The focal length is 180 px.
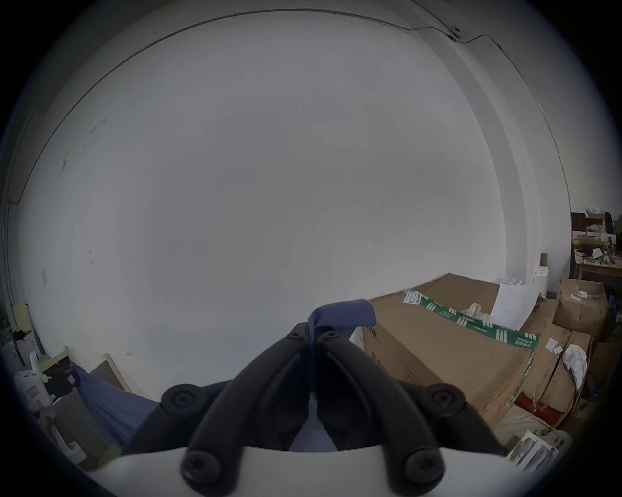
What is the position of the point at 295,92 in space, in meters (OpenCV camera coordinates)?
(-0.068, -0.706, 0.629)

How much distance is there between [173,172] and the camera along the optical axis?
1.900ft

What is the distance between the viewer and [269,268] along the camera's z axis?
663mm

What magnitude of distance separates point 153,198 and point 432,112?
1.509 m

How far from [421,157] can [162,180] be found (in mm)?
1184

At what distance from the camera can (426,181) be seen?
2.411 feet

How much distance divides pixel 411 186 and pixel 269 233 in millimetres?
652

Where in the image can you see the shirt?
(342, 313)

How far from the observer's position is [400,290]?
29.69 inches

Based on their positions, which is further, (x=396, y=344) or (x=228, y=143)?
(x=228, y=143)

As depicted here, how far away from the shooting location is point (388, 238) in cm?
72.7

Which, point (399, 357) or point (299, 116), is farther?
point (299, 116)

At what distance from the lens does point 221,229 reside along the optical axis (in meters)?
0.627

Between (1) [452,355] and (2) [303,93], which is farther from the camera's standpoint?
(2) [303,93]

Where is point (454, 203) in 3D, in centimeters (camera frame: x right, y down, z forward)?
(76.6, -24.3, 76.5)

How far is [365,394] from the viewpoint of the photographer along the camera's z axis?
1.94 inches

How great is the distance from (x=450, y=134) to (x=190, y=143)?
4.478 feet

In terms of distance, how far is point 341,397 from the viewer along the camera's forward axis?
0.065 meters
